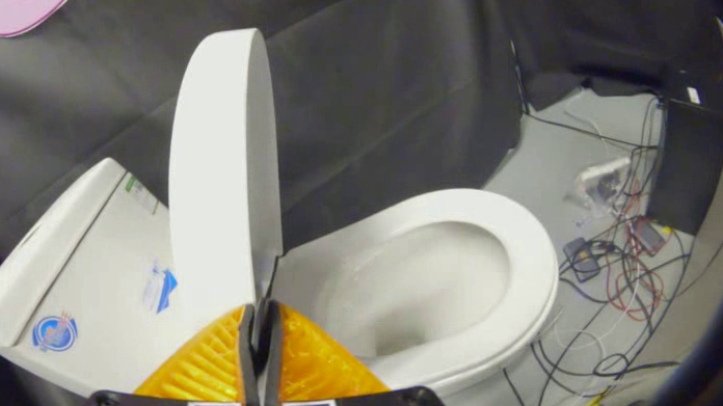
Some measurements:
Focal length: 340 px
the raised toilet lid at 222,174 depth (from camera) = 5.1 inches
the spot at 442,387 depth estimate = 12.1 inches
the spot at 191,405 distance from lens = 2.4 inches
